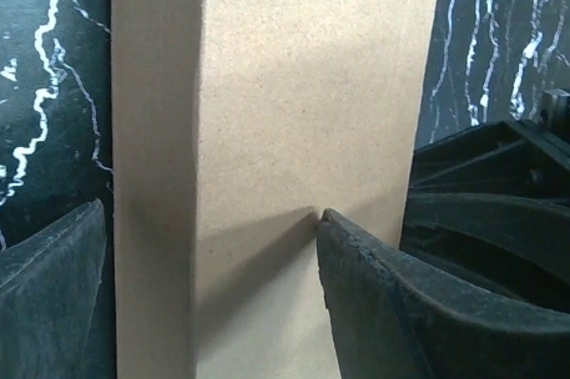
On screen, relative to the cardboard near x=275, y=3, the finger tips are lower.
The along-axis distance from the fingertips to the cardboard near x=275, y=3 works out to 2.3 cm.
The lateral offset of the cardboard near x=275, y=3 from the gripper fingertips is 1.6 cm right.
